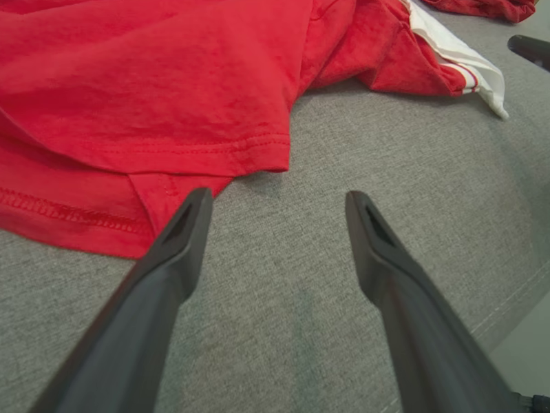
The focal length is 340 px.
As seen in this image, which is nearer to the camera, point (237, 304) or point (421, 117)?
point (237, 304)

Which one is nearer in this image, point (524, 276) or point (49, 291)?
point (49, 291)

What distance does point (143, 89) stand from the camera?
0.465 ft

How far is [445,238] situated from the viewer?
179mm

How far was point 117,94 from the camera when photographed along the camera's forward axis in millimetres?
139

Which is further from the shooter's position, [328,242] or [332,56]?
[332,56]

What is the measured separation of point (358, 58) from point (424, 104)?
0.062m

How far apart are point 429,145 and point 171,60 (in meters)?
0.157

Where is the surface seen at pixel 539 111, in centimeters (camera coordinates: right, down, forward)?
(21.6, -7.7, 26.7)

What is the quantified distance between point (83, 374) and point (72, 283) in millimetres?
73

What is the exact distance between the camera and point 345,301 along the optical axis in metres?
0.148

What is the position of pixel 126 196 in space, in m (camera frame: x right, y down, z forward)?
(-0.059, -0.004, 0.132)

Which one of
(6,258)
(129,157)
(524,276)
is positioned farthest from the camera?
(524,276)

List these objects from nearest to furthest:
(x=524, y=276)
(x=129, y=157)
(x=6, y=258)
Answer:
(x=6, y=258), (x=129, y=157), (x=524, y=276)

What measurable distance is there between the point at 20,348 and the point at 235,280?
0.074m

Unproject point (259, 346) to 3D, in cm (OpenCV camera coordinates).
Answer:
(-0.6, 5.3, 13.0)

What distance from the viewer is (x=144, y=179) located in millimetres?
137

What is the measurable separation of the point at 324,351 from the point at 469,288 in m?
0.086

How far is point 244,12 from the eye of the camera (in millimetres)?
169

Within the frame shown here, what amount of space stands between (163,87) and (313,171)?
0.267ft

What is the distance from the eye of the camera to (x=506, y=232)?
7.66 inches

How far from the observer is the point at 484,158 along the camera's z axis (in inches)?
8.49

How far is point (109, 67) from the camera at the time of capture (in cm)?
13.7
